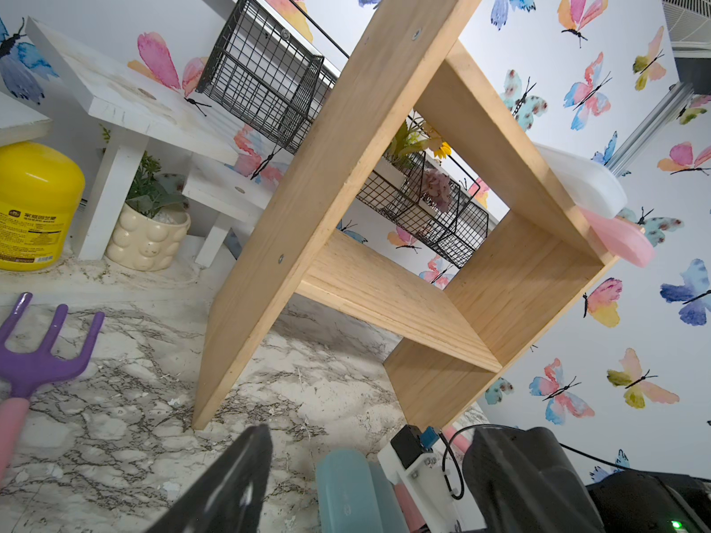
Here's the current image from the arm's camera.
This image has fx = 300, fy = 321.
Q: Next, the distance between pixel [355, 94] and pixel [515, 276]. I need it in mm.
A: 387 mm.
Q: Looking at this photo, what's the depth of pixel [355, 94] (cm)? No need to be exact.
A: 29 cm.
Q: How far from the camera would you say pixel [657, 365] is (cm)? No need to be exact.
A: 60 cm.
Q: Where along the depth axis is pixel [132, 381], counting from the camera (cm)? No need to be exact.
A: 34 cm.
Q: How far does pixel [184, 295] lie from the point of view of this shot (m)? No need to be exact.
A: 0.47 m.
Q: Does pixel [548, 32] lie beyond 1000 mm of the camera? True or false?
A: False.
